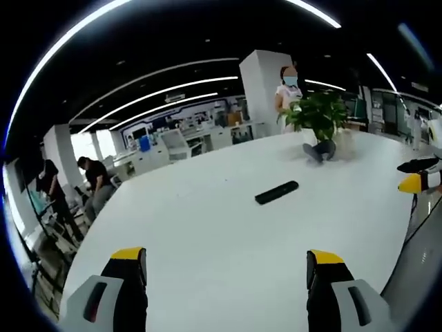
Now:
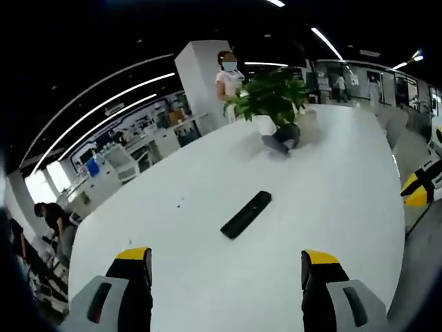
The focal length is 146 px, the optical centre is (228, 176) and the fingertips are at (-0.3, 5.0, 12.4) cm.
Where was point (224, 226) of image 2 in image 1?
[257, 195]
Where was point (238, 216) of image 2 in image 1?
[270, 192]
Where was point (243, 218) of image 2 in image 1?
[273, 193]
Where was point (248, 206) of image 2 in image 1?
[279, 187]
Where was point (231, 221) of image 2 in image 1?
[263, 194]
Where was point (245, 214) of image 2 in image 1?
[276, 191]
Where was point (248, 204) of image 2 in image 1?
[280, 186]
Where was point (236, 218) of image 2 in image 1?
[268, 192]
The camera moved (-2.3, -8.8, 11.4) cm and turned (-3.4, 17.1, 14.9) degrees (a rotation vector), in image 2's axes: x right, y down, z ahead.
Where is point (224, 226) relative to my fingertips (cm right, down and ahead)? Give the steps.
In image 1: (257, 195)
Lens distortion: small
Without the rotation = (257, 195) rotated by (3.4, -17.1, -14.9) degrees = (216, 184)
Shift in y = 184 - 226 = -42 px
Pixels from centre = 184 - 176 = 8 px
Depth = (focal length · move down - pixels from centre · move ahead) / shift = (146 · (-8.8) - 8 · 11.4) / (-42) = (-1284.8 - 91.2) / (-42) = -1376 / (-42) = 32.8 cm
Right of the camera ≈ -0.8 cm
Down from the camera ≈ 11.6 cm
From the fingertips = (right, down, depth) - fingertips = (-0.8, 11.6, 32.8) - (-0.3, 5.0, 12.4) = (-0.5, 6.6, 20.4) cm
Between the fingers? no
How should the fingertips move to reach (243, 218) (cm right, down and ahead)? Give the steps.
In image 1: (273, 193)
Lens distortion: small
Without the rotation = (273, 193) rotated by (3.4, -17.1, -14.9) degrees = (230, 178)
Shift in y = 178 - 218 = -40 px
Pixels from centre = 178 - 176 = 2 px
Depth = (focal length · move down - pixels from centre · move ahead) / shift = (146 · (-8.8) - 2 · 11.4) / (-40) = (-1284.8 - 22.8) / (-40) = -1307.6 / (-40) = 32.7 cm
Right of the camera ≈ 3.5 cm
Down from the camera ≈ 9.6 cm
From the fingertips = (right, down, depth) - fingertips = (3.5, 9.6, 32.7) - (-0.3, 5.0, 12.4) = (3.8, 4.6, 20.3) cm
Between the fingers? no
